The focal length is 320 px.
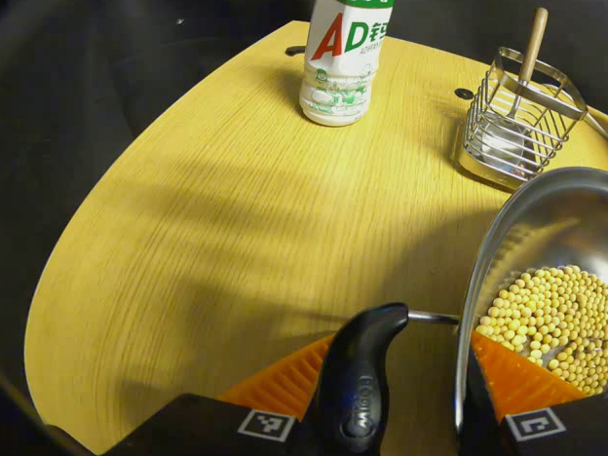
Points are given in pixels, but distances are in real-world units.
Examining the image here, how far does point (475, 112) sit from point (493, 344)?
21.1 centimetres

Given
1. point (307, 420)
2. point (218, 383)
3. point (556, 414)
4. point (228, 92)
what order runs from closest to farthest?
point (556, 414), point (307, 420), point (218, 383), point (228, 92)

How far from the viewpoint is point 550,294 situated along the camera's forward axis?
0.528 ft

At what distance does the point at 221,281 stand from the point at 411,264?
4.39 inches

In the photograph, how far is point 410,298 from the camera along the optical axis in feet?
0.550

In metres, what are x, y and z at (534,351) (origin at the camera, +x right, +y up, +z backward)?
(0.129, -0.091, -0.139)

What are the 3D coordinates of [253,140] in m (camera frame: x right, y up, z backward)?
(-0.042, 0.074, -0.236)

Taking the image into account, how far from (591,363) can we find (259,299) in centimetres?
21.5

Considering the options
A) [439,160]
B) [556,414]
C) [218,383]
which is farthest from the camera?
[439,160]

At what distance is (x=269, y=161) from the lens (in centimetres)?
22.4

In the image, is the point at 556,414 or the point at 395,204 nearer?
the point at 556,414

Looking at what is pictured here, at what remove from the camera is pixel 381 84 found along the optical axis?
0.307 meters

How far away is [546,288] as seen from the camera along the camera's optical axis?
0.164 m

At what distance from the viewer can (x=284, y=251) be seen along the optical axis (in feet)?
0.602

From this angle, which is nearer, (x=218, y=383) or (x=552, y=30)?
(x=218, y=383)

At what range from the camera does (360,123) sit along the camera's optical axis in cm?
25.9

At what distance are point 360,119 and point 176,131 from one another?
0.160 meters

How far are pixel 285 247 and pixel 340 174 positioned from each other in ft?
0.246

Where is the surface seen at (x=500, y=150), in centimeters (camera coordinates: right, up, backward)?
(14.8, 6.8, -20.1)

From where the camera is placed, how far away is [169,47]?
0.500 meters

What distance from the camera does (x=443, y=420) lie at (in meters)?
0.123

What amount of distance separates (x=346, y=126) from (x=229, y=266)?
165 mm
